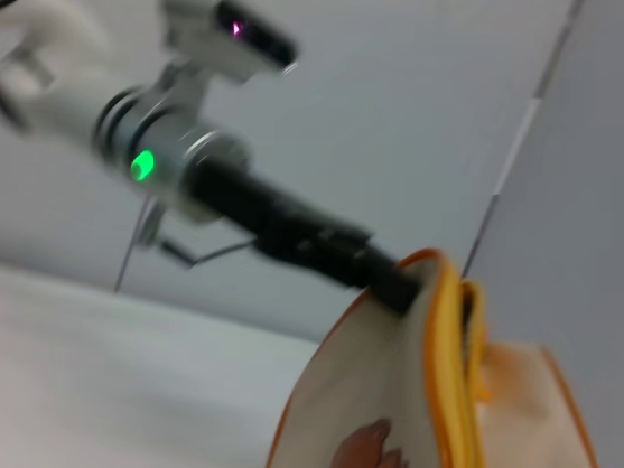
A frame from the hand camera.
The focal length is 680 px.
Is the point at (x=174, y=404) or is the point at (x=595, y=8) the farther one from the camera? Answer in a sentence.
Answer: The point at (x=595, y=8) is the more distant one.
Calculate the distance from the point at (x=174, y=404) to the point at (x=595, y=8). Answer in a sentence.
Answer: I get 677 millimetres.
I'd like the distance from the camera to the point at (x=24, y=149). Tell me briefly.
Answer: 745 millimetres from the camera.
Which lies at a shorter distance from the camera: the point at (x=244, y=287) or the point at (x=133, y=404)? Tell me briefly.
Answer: Closer: the point at (x=133, y=404)
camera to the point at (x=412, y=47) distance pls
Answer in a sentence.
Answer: Its depth is about 824 millimetres.
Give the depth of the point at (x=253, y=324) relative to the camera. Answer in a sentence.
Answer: Its depth is about 873 millimetres.
